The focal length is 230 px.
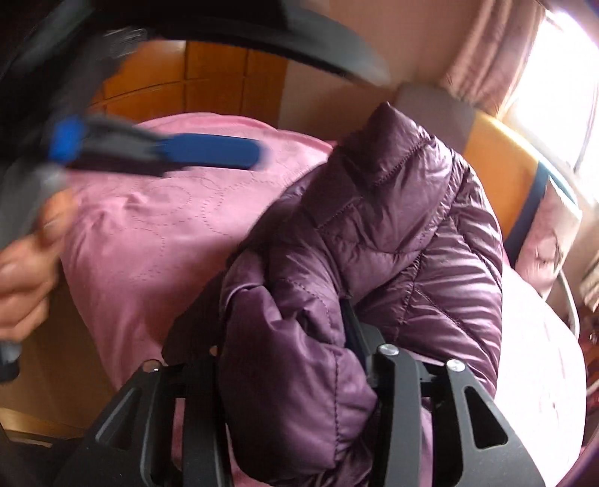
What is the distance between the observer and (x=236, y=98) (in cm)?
104.9

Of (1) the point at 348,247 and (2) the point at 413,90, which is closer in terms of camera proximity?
(1) the point at 348,247

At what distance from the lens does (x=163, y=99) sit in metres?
0.699

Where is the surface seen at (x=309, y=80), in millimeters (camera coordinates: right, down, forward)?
(61, -1078, 1163)

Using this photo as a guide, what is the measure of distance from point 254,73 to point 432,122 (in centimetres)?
98.6

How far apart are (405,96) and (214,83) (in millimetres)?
909

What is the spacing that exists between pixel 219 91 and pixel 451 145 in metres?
1.131

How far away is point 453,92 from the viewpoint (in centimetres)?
70.3

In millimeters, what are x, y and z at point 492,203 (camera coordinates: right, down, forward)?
(821, -203, 709)

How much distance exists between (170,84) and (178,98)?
93mm

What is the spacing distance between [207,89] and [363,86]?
837 millimetres

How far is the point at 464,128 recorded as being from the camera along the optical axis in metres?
0.680

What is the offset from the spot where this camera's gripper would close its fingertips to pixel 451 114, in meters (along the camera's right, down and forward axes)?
(0.645, -0.619, 0.563)

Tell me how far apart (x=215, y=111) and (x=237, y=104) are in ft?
0.505

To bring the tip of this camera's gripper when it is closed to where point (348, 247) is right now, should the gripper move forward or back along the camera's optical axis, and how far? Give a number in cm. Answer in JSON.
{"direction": "back", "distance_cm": 2.5}

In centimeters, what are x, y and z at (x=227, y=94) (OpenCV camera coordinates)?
(-38.5, -84.0, 98.1)

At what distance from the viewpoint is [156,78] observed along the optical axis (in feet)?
1.959

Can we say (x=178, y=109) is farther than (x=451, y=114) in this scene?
Yes

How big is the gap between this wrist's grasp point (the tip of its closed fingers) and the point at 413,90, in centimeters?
109.7

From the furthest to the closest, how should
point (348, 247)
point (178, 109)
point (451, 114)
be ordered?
point (178, 109) > point (451, 114) > point (348, 247)

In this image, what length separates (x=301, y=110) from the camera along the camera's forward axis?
1.324m

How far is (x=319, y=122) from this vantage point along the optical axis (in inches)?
50.97

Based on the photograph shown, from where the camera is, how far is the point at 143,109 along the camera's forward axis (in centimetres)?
64.9

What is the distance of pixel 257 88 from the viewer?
1.119 m

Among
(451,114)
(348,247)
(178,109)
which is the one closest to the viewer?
(348,247)

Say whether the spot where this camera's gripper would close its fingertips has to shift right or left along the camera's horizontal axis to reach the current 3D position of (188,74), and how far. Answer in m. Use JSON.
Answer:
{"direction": "left", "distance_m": 0.498}
